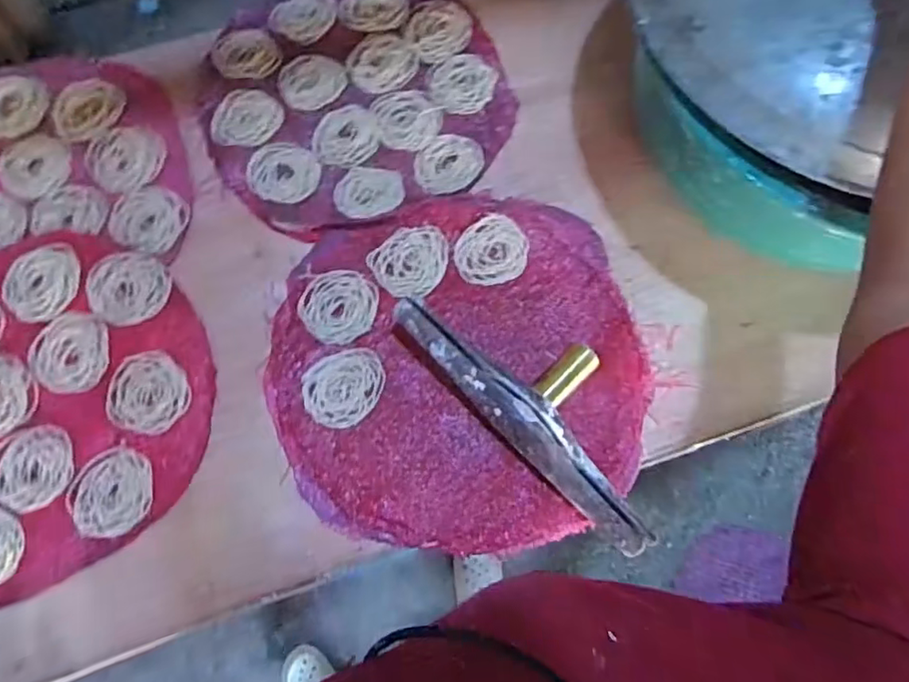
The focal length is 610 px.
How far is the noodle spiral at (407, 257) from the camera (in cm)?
65.8
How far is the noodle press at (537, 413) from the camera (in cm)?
59.4
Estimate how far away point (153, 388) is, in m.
0.613
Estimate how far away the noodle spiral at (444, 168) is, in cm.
70.1
